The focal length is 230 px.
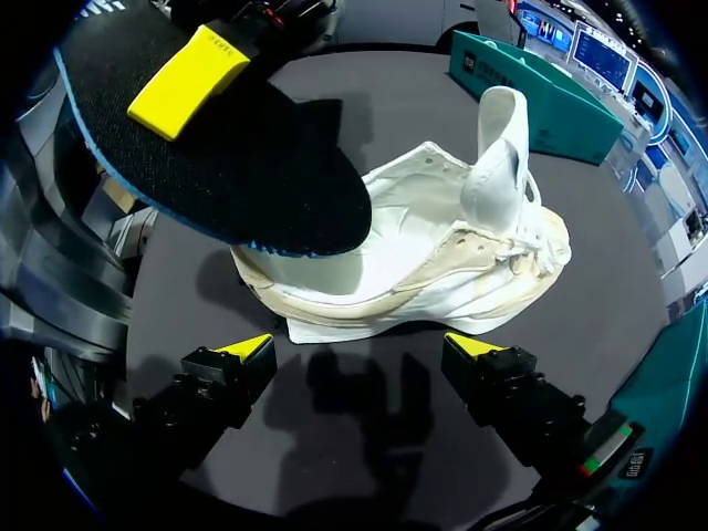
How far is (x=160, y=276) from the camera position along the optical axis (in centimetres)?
22.2

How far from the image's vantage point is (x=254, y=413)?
0.511ft

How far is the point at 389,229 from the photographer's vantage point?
0.163 m

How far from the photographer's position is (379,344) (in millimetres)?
183

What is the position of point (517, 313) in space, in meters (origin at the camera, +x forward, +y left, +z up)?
(0.166, -0.138, -0.051)

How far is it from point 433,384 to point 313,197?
0.551 ft

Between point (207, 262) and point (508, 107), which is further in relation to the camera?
point (207, 262)

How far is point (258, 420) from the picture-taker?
15.2 centimetres

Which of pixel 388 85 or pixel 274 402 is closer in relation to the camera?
pixel 274 402

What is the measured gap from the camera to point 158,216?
272mm

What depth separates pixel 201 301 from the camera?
0.676 ft

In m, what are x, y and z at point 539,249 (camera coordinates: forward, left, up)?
(0.134, -0.131, 0.004)

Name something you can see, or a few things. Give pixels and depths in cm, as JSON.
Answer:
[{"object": "insole", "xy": [231, 165], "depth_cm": 6.1}, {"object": "shoe", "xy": [443, 260], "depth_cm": 10.4}]

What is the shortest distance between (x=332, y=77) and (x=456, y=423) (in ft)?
2.170

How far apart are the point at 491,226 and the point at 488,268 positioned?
0.029 meters

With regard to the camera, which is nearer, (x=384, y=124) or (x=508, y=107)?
(x=508, y=107)

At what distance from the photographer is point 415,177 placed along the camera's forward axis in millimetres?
140

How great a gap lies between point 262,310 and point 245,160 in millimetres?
167
